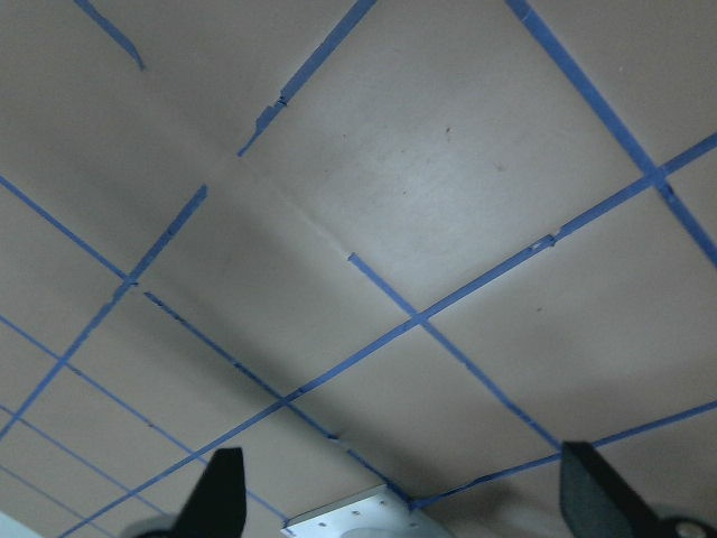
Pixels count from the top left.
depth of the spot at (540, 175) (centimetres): 41.5
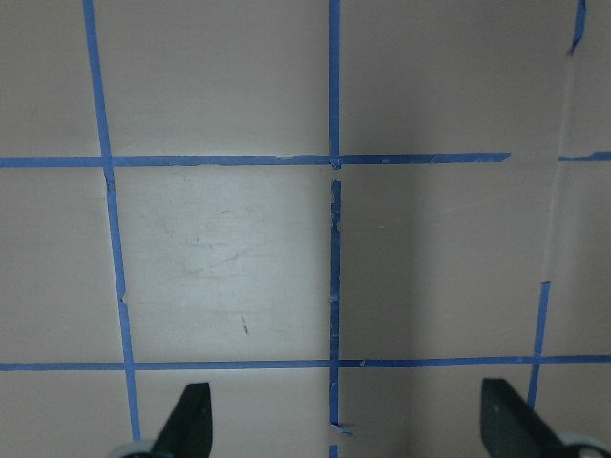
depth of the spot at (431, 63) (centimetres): 44.7
